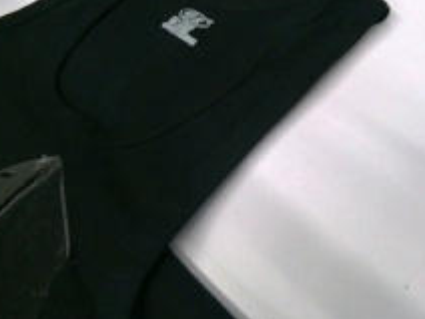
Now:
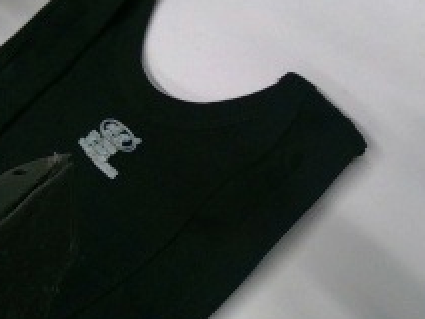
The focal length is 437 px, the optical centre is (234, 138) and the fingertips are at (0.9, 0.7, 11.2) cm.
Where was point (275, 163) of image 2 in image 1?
[321, 25]
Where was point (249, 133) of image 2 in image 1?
[299, 8]
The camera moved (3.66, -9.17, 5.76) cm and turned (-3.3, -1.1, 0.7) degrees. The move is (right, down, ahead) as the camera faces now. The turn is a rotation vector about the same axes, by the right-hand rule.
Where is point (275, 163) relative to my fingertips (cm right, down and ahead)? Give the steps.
Same point in image 1: (321, 25)
Lens distortion: small
Corrected for the turn = (321, 25) rotated by (3.3, 1.1, -0.7) degrees = (330, -4)
Disparity in y = -4 - 163 = -167 px
Pixels from centre = -4 - 138 = -142 px
Depth = (focal length * move down - pixels from centre * move ahead) / disparity = (437 * (-9.17) - (-142) * 5.76) / (-167) = (-4007.29 - (-817.92)) / (-167) = -3189.37 / (-167) = 19.1 cm
Right of the camera = (x - centre x) * depth / focal length = (275 - 234) * 19.1 / 437 = 1.8 cm
Down from the camera = (y - centre y) * depth / focal length = (163 - 138) * 19.1 / 437 = 1.1 cm
Offset = (right, down, depth) - fingertips = (1.8, 1.1, 19.1) - (0.9, 0.7, 11.2) = (0.9, 0.4, 7.9) cm
Would the fingertips close on that exact spot? no
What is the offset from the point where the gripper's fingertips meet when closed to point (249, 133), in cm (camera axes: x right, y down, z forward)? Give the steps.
Same point in image 1: (299, 8)
Lens distortion: small
Corrected for the turn = (299, 8) rotated by (3.3, 1.1, -0.7) degrees = (307, -21)
Disparity in y = -21 - 133 = -154 px
Pixels from centre = -21 - 138 = -159 px
Depth = (focal length * move down - pixels from centre * move ahead) / disparity = (437 * (-9.17) - (-159) * 5.76) / (-154) = (-4007.29 - (-915.84)) / (-154) = -3091.45 / (-154) = 20.1 cm
Right of the camera = (x - centre x) * depth / focal length = (249 - 234) * 20.1 / 437 = 0.7 cm
Down from the camera = (y - centre y) * depth / focal length = (133 - 138) * 20.1 / 437 = -0.2 cm
Offset = (right, down, depth) - fingertips = (0.7, -0.2, 20.1) - (0.9, 0.7, 11.2) = (-0.2, -0.9, 8.9) cm
Would the fingertips close on that exact spot? no
